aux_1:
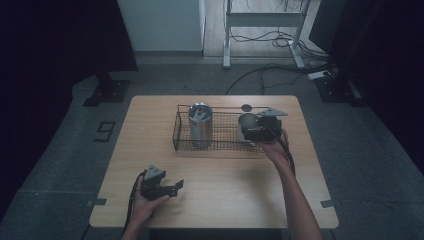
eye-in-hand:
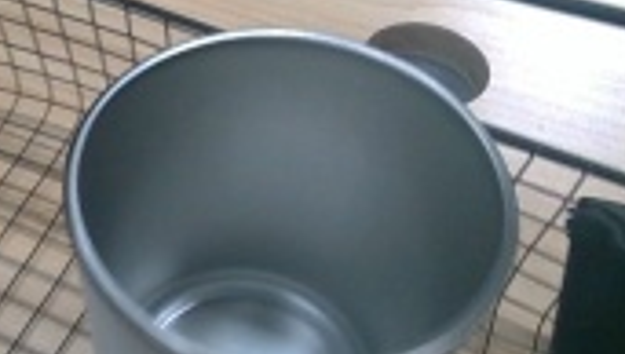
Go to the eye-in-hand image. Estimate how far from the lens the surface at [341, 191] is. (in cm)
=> 20.8 cm.
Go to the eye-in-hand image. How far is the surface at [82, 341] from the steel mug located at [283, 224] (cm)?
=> 7.4 cm.
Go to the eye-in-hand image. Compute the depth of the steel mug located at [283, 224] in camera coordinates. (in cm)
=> 22.0 cm.
